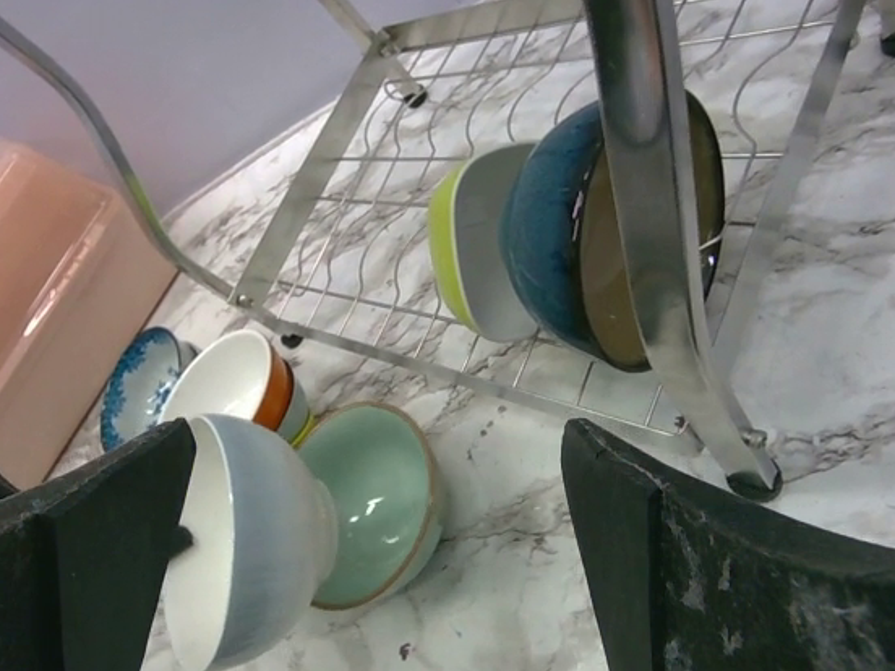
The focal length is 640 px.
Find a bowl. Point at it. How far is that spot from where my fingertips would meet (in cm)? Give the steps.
Where the fingertips would meet: at (372, 434), depth ≈ 14.9 cm
Bowl: at (466, 208), depth ≈ 30.8 cm
Ahead = object depth − fingertip depth = 30.8 − 14.9 = 15.9 cm
Right of the fingertips ≈ 3.9 cm
Down from the fingertips ≈ -8.9 cm
Distance = √(ahead² + right² + down²) = √(15.9² + 3.9² + (-8.9)²) = 18.6 cm
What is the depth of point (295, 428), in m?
0.429
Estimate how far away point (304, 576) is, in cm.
27.9
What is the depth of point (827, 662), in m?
0.057
